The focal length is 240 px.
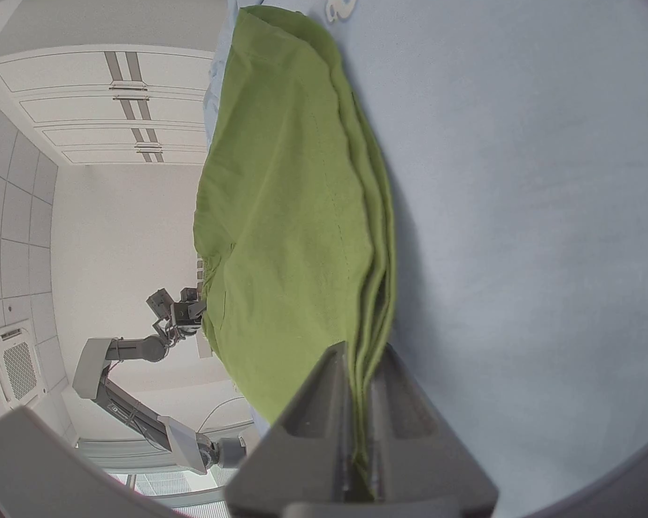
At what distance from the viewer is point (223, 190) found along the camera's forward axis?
0.216 meters

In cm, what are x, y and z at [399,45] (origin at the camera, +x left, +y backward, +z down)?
(-2.6, -6.5, -7.7)

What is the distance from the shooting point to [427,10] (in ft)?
0.166

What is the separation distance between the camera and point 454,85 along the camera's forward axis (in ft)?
0.169

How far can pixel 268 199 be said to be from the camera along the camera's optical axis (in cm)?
14.2

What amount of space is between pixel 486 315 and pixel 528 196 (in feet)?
0.103

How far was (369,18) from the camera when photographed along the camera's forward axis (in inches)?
2.95

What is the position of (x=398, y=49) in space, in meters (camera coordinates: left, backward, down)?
(-0.026, -0.066, -0.076)

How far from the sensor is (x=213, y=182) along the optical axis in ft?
0.705

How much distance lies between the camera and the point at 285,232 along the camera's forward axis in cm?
13.9

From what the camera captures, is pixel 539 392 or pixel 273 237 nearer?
pixel 539 392

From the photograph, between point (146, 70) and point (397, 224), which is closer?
point (397, 224)

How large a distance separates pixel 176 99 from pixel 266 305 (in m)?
1.720

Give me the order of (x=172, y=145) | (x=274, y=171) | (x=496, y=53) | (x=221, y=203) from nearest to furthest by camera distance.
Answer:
(x=496, y=53)
(x=274, y=171)
(x=221, y=203)
(x=172, y=145)

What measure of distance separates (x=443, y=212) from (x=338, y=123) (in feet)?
0.191

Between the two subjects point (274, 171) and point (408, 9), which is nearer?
point (408, 9)

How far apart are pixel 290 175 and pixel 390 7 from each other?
9.3 cm

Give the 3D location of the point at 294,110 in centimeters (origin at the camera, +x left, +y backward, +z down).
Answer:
(1.7, -11.1, -7.6)

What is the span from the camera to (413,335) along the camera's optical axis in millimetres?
80

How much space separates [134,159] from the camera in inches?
75.84

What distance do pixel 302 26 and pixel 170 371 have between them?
4069mm

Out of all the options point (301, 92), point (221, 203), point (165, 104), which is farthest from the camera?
point (165, 104)

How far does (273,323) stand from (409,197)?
0.136 m
